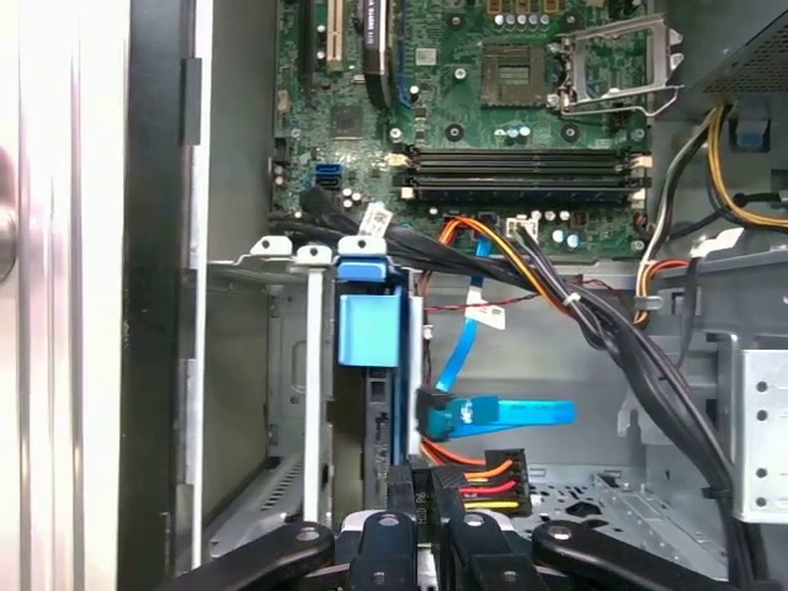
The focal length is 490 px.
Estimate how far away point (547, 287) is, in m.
0.263
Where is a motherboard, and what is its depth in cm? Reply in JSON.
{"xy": [416, 110], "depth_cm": 32.3}
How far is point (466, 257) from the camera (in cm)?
26.0
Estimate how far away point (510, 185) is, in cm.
29.9
